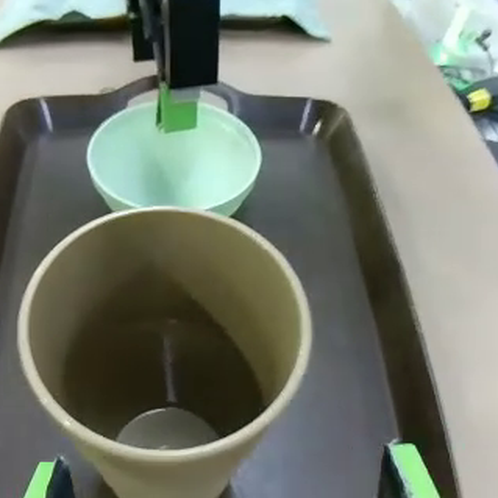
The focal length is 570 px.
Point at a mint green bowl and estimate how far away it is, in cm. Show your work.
Pixel: (205, 166)
Endpoints: (88, 153), (259, 161)
Size in the image = √((259 − 88)² + (161 − 153)²) = 171 px
Physical size ≈ 11.3 cm
Depth = focal length × physical size / size in the image = 570 × 11.3 / 171 = 37.7 cm
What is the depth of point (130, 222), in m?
0.189
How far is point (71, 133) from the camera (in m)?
0.453
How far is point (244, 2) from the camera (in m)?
0.587
